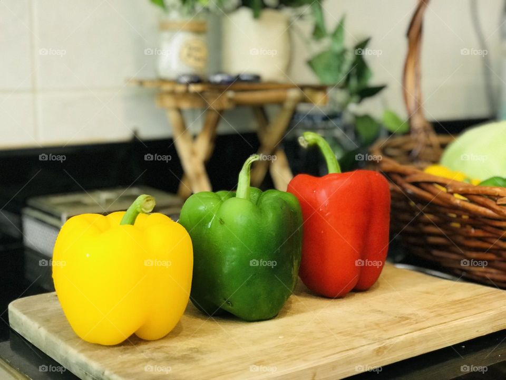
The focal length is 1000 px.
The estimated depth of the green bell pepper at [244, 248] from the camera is 753 millimeters.
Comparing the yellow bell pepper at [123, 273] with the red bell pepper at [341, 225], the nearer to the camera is the yellow bell pepper.
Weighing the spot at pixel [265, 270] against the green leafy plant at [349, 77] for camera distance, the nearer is the spot at pixel [265, 270].
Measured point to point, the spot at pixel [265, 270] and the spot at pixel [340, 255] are 85 millimeters apart.
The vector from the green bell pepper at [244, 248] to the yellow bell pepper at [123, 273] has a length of 98 millimeters.
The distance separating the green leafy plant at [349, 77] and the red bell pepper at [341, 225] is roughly 326 millimeters.
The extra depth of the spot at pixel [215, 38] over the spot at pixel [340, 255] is 261 millimeters.
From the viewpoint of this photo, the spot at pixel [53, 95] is 986 millimeters away.
